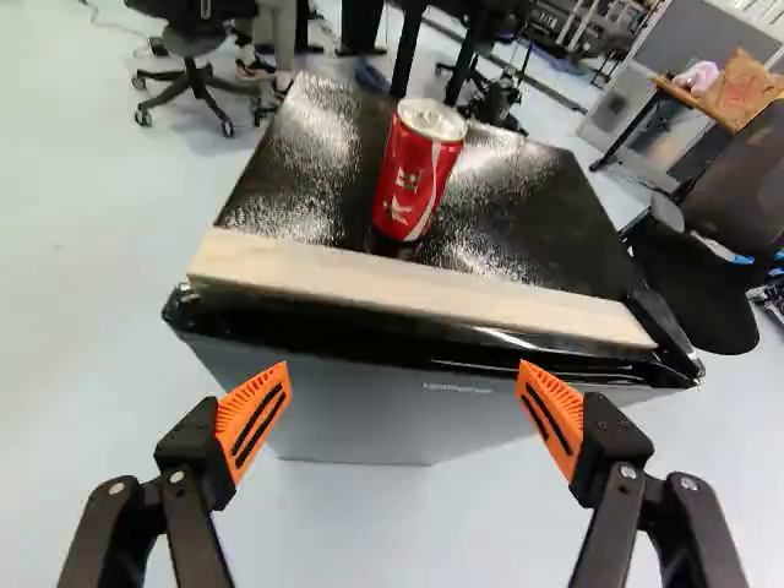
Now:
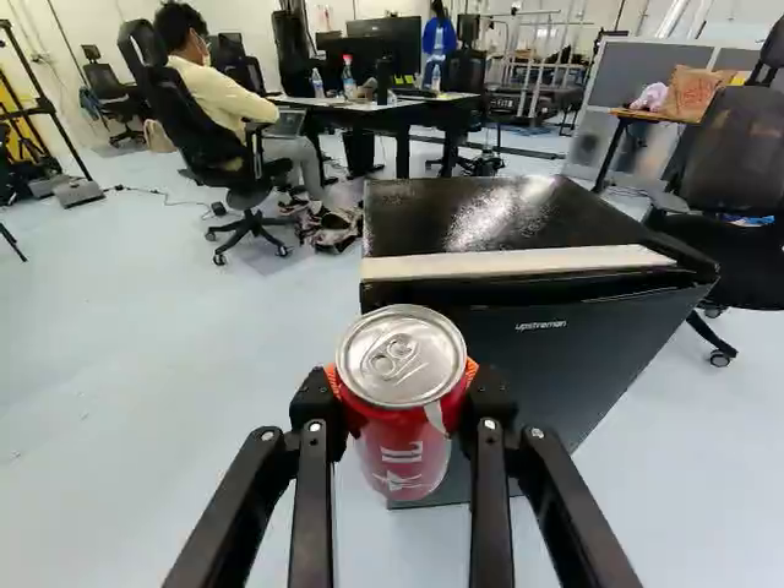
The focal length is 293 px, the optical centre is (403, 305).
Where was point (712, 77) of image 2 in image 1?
[765, 79]
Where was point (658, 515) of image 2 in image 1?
[529, 504]
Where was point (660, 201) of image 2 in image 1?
[659, 207]
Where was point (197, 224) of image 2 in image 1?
[127, 62]
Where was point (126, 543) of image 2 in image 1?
out of view
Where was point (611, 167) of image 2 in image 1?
[626, 142]
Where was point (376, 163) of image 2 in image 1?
[378, 44]
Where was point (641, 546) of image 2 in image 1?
[504, 529]
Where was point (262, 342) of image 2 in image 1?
[176, 243]
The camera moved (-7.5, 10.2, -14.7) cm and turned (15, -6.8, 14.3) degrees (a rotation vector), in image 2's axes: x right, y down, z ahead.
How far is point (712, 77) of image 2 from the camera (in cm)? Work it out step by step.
In image 1: (765, 79)
Lens distortion: too large to triangulate
Depth ≈ 189.7 cm
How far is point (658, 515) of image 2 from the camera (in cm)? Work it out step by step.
In image 1: (529, 504)
Lens distortion: too large to triangulate
Depth ≈ 83.5 cm
